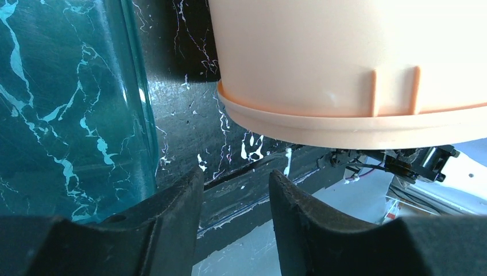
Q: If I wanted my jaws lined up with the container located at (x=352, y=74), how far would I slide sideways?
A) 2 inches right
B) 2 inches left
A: A)
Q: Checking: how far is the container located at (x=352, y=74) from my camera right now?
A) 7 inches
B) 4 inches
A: B)
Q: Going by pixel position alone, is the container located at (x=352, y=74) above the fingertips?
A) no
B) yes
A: B)
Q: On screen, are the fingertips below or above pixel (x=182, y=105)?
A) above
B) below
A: B)
